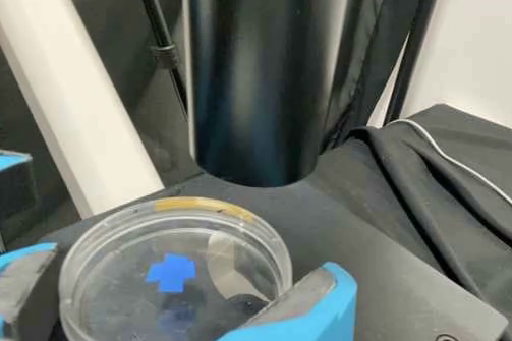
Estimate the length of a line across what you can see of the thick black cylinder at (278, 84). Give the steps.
Physical size ≈ 4.3 cm
Endpoints: (189, 84), (331, 84)
Size in the image = 331 − 189 = 142 px
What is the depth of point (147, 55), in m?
0.831
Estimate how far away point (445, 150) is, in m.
0.763
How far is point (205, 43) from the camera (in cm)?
12.5
